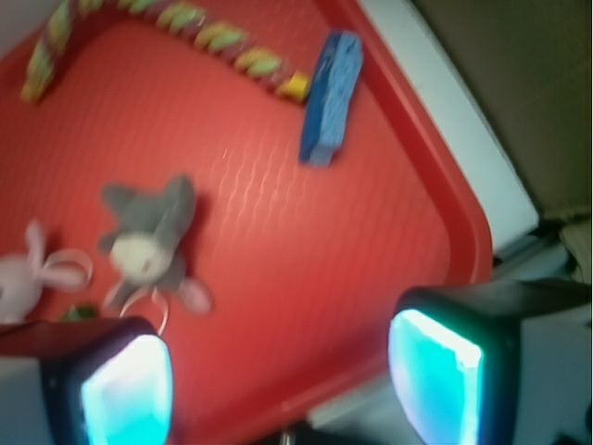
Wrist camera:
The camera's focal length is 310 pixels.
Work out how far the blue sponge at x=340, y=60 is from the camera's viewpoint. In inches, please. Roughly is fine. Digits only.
7
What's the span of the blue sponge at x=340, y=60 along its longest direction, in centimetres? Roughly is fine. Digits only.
8
